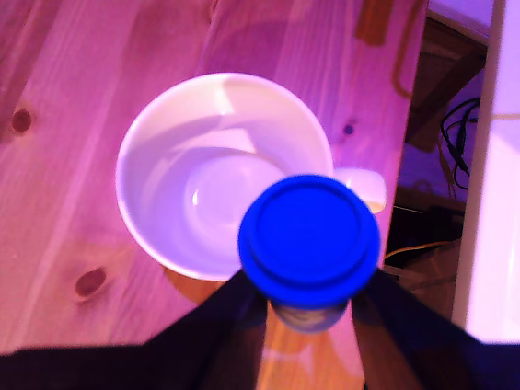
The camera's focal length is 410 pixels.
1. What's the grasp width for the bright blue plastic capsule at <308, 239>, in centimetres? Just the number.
2.7
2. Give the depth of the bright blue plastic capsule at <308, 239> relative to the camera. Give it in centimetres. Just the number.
8.3
